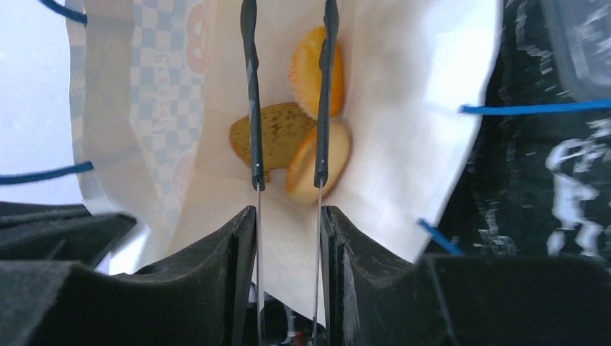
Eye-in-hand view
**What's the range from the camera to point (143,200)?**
199 millimetres.

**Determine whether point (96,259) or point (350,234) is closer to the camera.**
Point (350,234).

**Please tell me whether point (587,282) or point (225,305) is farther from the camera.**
Point (225,305).

